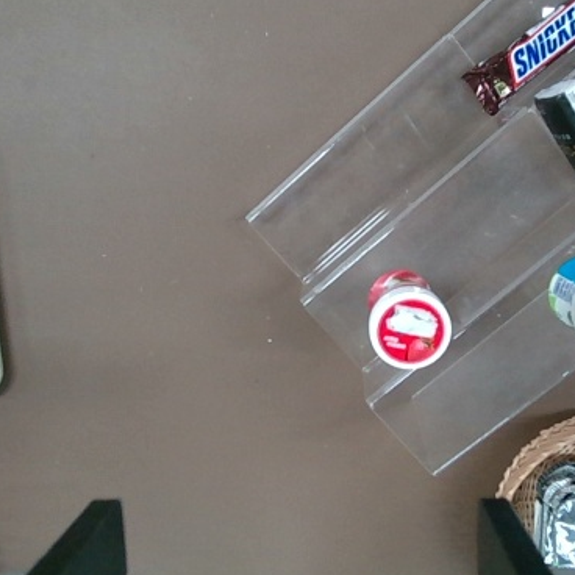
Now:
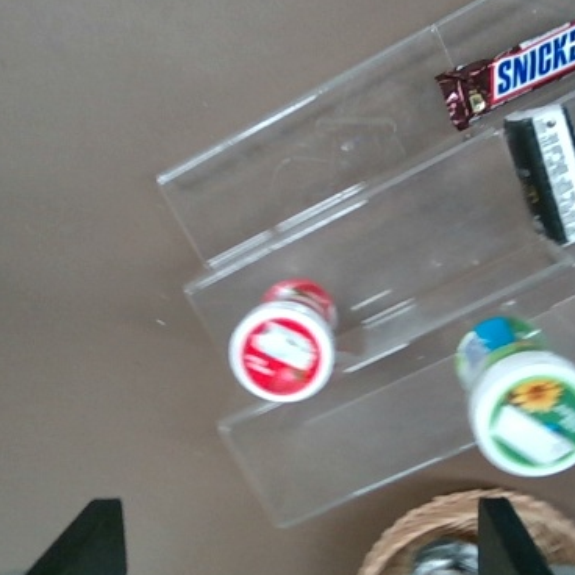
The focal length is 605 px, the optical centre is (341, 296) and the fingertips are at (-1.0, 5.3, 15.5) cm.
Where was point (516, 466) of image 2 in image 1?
out of view
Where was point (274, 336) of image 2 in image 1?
[402, 316]
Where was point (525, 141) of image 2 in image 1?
[562, 111]
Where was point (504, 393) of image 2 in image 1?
out of view
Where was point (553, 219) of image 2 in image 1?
out of view
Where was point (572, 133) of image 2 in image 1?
out of view
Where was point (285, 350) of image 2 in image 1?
[413, 325]
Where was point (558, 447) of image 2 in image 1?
out of view
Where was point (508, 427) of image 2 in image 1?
out of view
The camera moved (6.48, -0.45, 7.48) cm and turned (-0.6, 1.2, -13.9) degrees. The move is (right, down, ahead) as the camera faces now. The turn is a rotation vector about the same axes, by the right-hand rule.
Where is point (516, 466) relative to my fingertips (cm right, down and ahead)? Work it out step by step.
Match in image 1: out of view, so can't triangulate
Estimated depth ≈ 27.1 cm
Right of the camera = (x − centre x) × depth ÷ focal length = (516 − 341) × 27.1 ÷ 605 = 7.8 cm
Down from the camera = (y − centre y) × depth ÷ focal length = (466 − 296) × 27.1 ÷ 605 = 7.6 cm
Offset = (right, down, depth) − fingertips = (7.8, 7.6, 27.1) − (-1.0, 5.3, 15.5) = (8.8, 2.3, 11.6) cm
Is that point where the fingertips would close? no
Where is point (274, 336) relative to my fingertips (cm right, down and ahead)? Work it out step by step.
Match in image 1: (402, 316)
Lens distortion: small
Without the rotation = (402, 316) rotated by (0.6, -1.2, 13.9) degrees = (384, 322)
Shift in x = 384 − 274 = 110 px
Pixels from centre = 384 − 341 = 43 px
Depth = (focal length × move right − pixels from centre × move ahead) ÷ shift = (605 × 6.48 − 43 × 7.48) ÷ 110 = (3920.4 − 321.64) ÷ 110 = 3598.76 ÷ 110 = 32.7 cm
Right of the camera = (x − centre x) × depth ÷ focal length = (274 − 341) × 32.7 ÷ 605 = -3.6 cm
Down from the camera = (y − centre y) × depth ÷ focal length = (336 − 296) × 32.7 ÷ 605 = 2.2 cm
Offset = (right, down, depth) − fingertips = (-3.6, 2.2, 32.7) − (-1.0, 5.3, 15.5) = (-2.6, -3.1, 17.2) cm
Is that point where the fingertips would close? no
